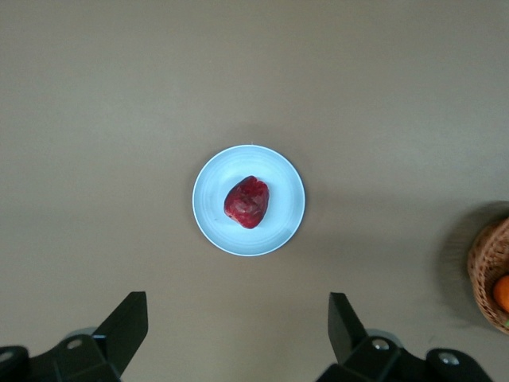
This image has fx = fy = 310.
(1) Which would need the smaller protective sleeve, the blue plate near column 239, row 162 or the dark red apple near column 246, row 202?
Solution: The dark red apple
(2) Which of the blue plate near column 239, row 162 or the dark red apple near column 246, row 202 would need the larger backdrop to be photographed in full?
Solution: The blue plate
